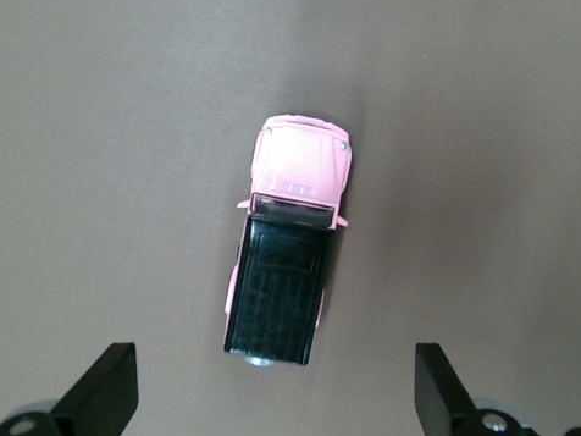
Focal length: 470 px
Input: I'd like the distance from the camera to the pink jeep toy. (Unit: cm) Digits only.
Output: 24.6
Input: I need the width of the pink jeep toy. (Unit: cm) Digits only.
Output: 4.4
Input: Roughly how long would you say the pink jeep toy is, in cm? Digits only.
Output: 13.0
